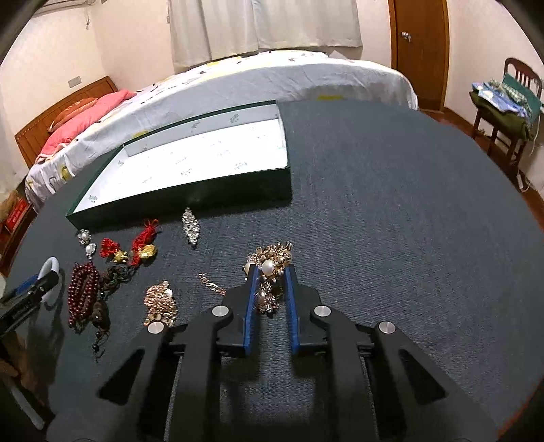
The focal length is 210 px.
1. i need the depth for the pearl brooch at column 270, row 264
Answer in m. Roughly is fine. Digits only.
0.13
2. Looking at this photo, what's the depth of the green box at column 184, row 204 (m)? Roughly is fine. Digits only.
0.19
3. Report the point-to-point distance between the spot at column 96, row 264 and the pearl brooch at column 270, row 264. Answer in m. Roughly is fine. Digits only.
0.21
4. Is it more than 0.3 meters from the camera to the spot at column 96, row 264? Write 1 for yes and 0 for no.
0
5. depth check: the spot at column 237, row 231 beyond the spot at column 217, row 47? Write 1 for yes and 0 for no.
0
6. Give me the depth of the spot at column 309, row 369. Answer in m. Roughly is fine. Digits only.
0.10
